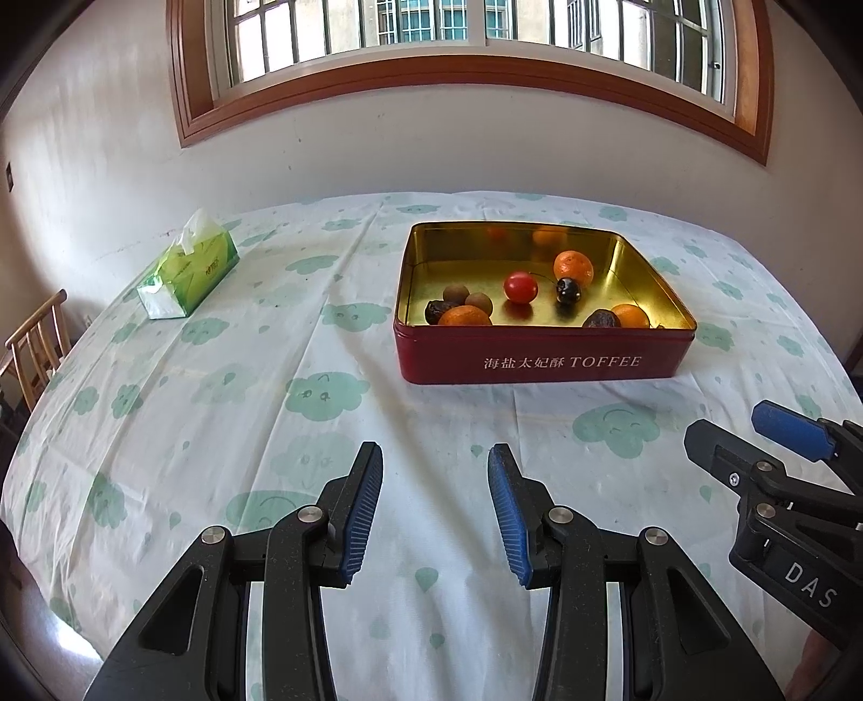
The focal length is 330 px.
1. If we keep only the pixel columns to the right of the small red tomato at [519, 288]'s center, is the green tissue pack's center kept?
no
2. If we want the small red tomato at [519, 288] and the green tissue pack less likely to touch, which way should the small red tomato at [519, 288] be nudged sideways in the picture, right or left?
right
